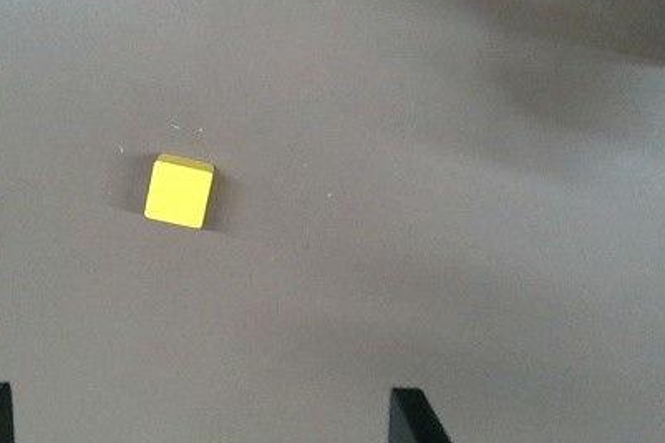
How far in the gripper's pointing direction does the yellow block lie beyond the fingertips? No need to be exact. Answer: 38 centimeters.
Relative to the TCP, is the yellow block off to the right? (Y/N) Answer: N
